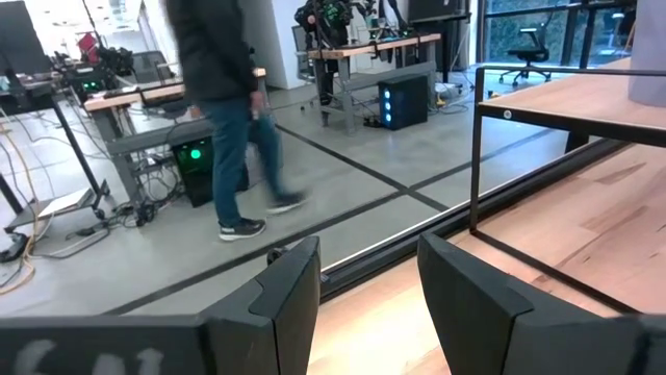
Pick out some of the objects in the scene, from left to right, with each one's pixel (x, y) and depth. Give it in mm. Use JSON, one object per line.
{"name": "wooden workbench", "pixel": [168, 88], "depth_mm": 2197}
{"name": "black computer tower", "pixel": [194, 158], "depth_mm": 2297}
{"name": "wooden workbench", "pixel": [347, 52], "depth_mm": 3091}
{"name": "wooden workbench", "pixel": [383, 325], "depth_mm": 284}
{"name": "black computer tower", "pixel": [404, 101], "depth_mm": 3291}
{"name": "black monitor stand", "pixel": [441, 25], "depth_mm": 3993}
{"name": "black office chair", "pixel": [539, 52], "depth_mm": 4591}
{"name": "wooden workbench", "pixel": [602, 226], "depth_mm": 365}
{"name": "black metal frame shelf", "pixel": [624, 134], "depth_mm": 226}

